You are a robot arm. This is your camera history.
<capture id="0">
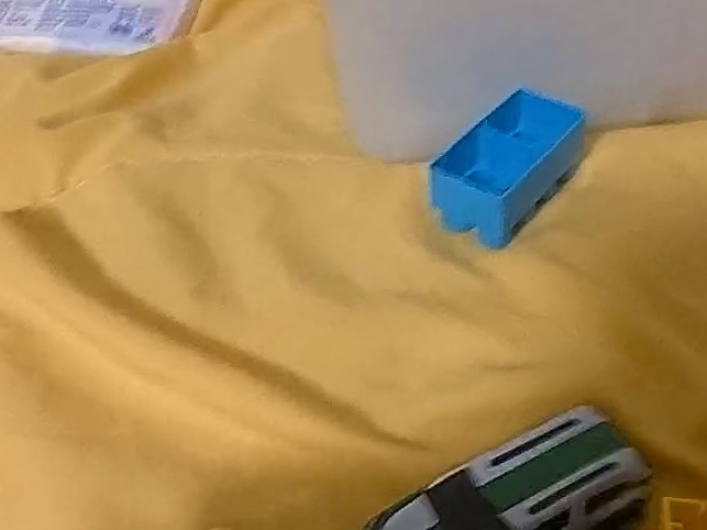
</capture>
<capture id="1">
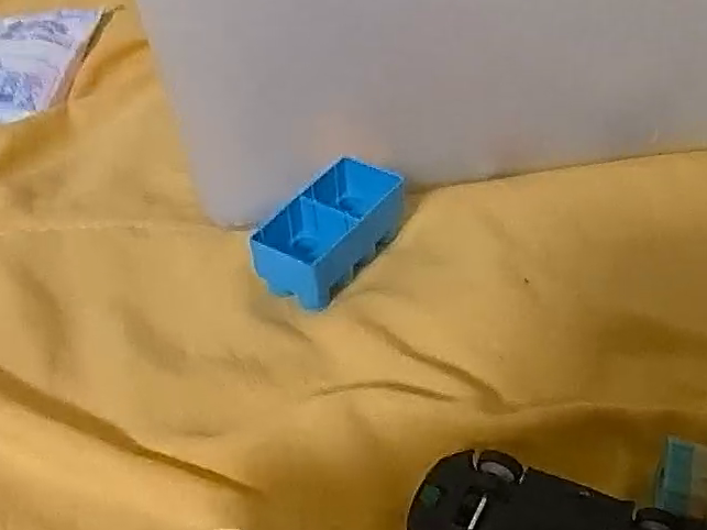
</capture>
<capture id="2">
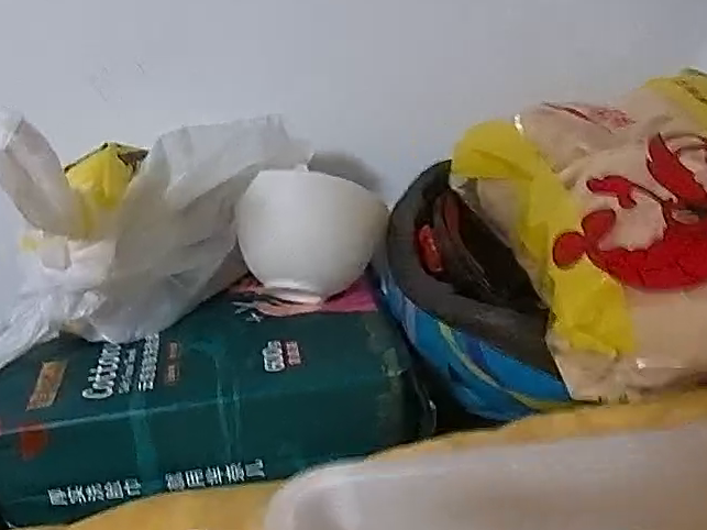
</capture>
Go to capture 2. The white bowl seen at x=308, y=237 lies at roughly 485 mm from the camera.
